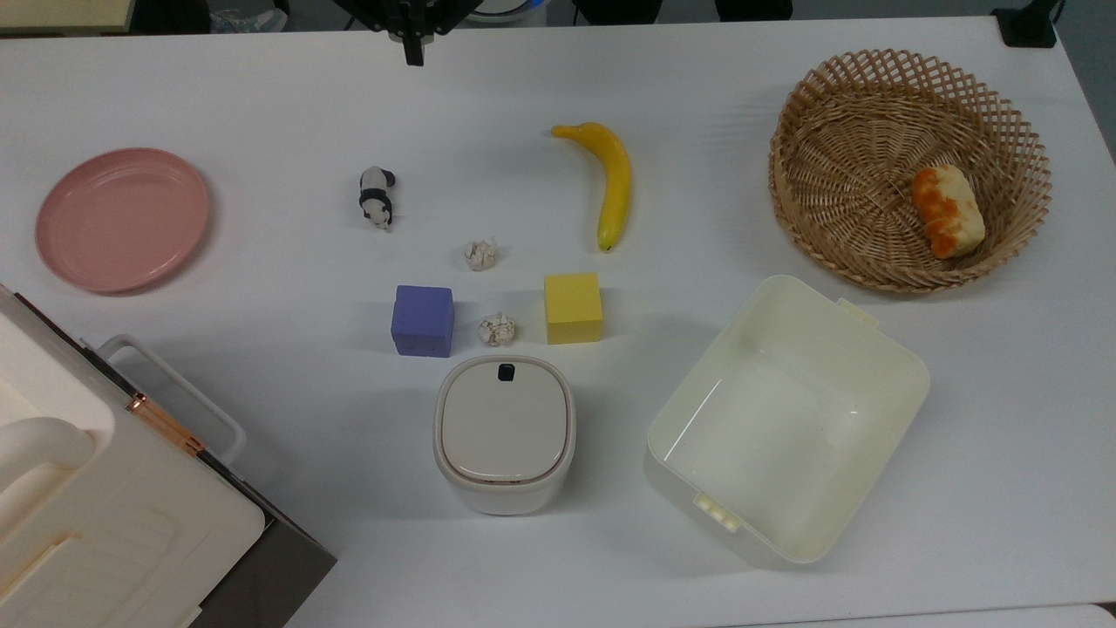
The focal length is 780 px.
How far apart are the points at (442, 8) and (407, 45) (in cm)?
4.5
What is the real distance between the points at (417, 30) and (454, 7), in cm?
4.3
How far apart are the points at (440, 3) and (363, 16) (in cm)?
6.4
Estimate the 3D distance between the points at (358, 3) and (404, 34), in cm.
4.5
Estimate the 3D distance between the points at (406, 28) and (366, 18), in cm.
3.3
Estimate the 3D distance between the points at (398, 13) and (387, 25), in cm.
3.0
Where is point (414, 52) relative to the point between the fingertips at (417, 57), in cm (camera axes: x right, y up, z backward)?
0.0, 0.0, 1.1
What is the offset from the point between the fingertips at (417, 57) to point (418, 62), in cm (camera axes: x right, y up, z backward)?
0.3, -0.8, 1.0
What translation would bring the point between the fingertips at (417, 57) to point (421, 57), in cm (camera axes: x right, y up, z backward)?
0.7, -0.5, 1.6
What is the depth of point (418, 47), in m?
0.67
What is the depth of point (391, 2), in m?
0.61
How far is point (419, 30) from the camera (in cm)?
64.4
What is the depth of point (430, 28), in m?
0.65
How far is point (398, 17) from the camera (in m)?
0.62
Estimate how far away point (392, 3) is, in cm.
61.1
